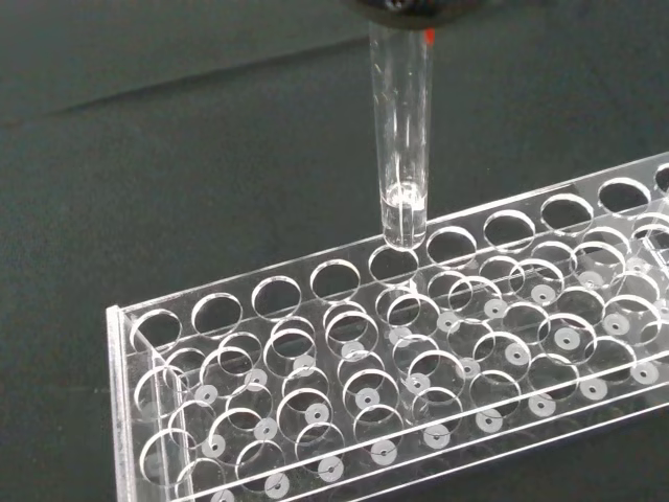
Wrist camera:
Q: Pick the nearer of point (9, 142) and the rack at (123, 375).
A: rack at (123, 375)
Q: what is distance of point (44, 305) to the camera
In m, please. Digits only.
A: 0.347
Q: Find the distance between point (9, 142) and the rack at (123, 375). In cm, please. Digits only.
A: 25.7
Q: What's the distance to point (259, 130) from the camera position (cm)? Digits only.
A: 40.2
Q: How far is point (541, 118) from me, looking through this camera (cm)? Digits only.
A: 37.9
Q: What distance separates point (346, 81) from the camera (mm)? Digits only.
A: 418
